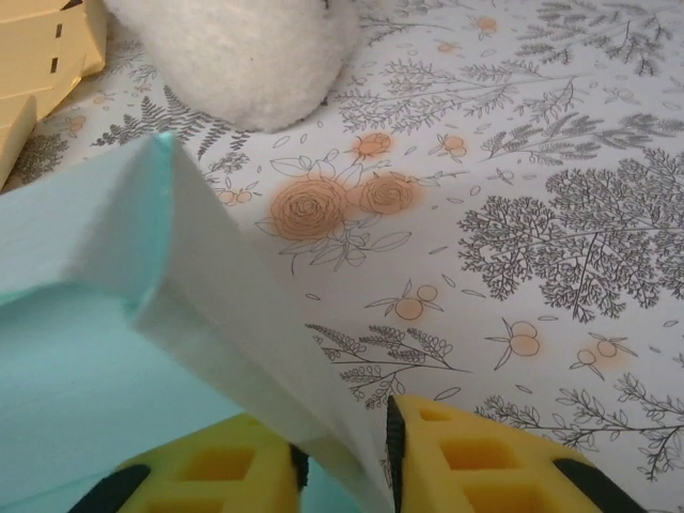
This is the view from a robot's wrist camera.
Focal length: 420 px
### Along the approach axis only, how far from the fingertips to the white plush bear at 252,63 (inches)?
6.1

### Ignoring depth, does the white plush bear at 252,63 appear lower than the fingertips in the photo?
no

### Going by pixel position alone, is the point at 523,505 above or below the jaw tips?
below

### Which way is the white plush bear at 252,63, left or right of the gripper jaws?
left

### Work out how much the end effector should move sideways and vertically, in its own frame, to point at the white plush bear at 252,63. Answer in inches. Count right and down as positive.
[-1.8, -2.8]

